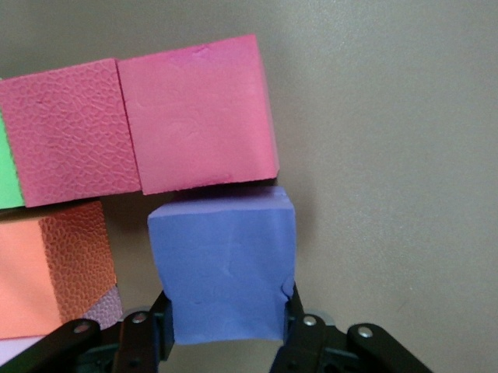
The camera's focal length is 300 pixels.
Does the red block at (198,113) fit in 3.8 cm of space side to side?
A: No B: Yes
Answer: A
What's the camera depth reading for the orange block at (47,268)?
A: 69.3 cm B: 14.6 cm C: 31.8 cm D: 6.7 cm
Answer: B
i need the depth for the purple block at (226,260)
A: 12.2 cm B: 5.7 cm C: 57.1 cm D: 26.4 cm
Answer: A
